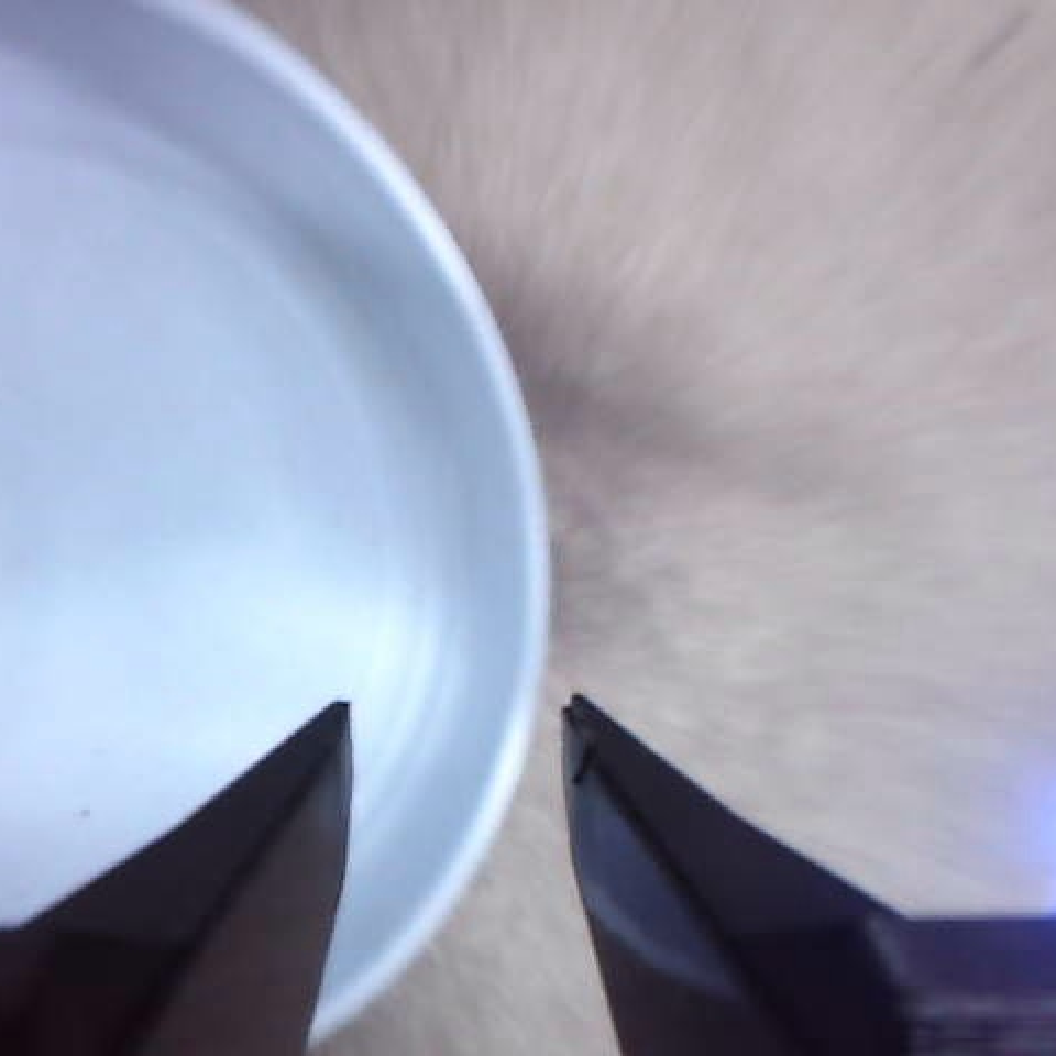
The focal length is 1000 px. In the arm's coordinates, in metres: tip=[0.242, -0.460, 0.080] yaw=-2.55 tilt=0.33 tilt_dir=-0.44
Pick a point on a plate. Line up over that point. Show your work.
Plate: pixel (141, 452)
Going straight down, the gripper lands at: (509, 690)
Offset right in the image ≈ -0.070 m
Offset up in the image ≈ 0.040 m
Image right, in the arm's axes = (cos(yaw), sin(yaw)) = (cos(-2.55), sin(-2.55)) = (-0.830, -0.558)
Image up, in the arm's axes = (-sin(yaw), cos(yaw)) = (0.558, -0.830)
Move = offset right × image right + offset up × image up = -0.070 × (-0.830, -0.558) + 0.040 × (0.558, -0.830) = (0.080, 0.006) m
Target = tip + move = (0.242, -0.460) + (0.080, 0.006) = (0.322, -0.454) m
Length of the move = √(0.080² + 0.006²) = 0.080 m
Lined up before the move (within 0.02 m)? 0.080 ≥ 0.02, so no
